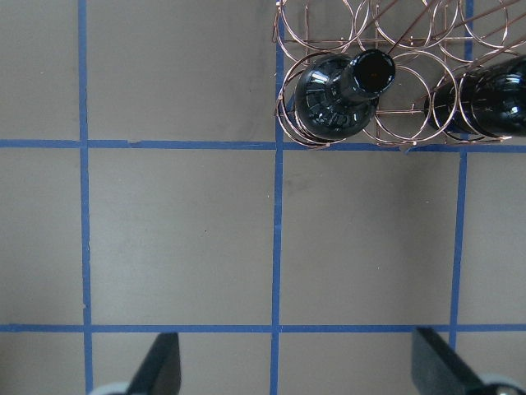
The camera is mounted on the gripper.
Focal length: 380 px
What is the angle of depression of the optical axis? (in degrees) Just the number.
85

